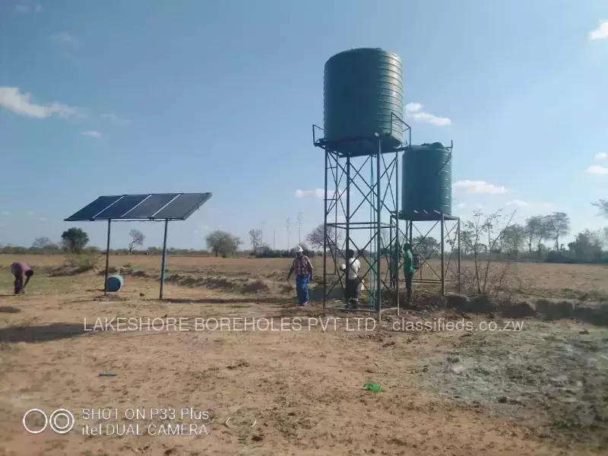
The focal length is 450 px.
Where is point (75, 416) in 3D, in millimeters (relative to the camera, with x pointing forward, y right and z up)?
(4984, -2518, -2082)

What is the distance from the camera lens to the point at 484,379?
6.29m

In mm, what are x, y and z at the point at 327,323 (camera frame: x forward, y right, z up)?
(10727, 550, -2263)

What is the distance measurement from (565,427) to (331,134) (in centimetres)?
875

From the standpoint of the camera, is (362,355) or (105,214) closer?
(362,355)

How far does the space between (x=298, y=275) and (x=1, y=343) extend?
745cm

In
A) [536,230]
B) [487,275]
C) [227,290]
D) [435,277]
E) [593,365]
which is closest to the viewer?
[593,365]

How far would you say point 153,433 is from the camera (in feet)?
15.1

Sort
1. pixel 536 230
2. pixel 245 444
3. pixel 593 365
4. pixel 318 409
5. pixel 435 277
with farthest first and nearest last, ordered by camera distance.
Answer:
pixel 536 230 > pixel 435 277 > pixel 593 365 > pixel 318 409 > pixel 245 444

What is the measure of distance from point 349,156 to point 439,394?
8077 millimetres

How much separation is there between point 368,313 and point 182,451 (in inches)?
327

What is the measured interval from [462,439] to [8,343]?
788cm

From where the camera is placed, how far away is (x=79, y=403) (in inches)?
212

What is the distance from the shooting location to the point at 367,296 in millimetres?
14531

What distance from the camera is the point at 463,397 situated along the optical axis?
18.6 ft

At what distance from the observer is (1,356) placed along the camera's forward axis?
7441 millimetres

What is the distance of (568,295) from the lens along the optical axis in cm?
1427

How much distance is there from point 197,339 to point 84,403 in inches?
139

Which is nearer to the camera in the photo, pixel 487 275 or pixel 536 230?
pixel 487 275

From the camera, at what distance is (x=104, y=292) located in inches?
651

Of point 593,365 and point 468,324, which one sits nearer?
point 593,365

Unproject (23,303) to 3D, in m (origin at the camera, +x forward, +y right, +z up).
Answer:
(13.28, -8.23, -2.22)

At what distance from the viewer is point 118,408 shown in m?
5.25
